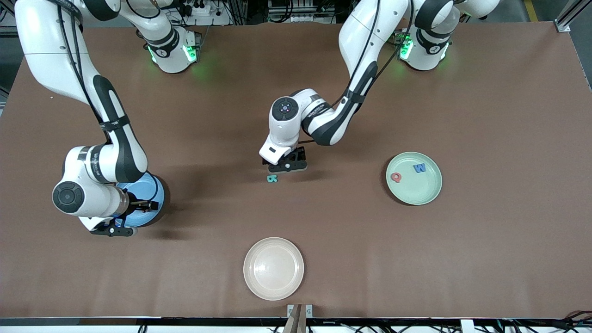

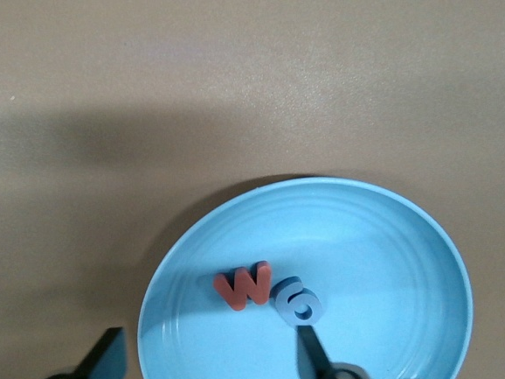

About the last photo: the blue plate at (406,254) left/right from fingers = 0.117 m to the right.
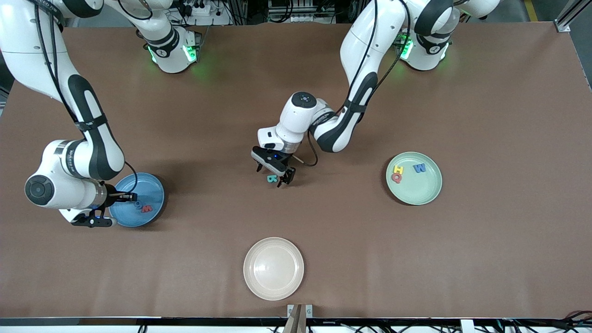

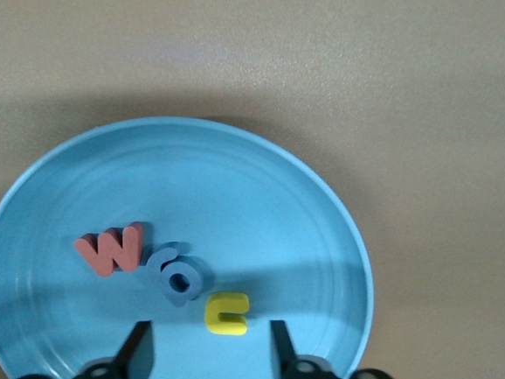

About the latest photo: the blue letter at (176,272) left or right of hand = Left.
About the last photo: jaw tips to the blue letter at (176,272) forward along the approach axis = 0.016 m.
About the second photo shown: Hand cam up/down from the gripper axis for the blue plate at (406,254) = Up.
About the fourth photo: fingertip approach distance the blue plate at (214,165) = 0.012 m.
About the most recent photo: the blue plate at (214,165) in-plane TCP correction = 0.002 m to the right / 0.081 m up.
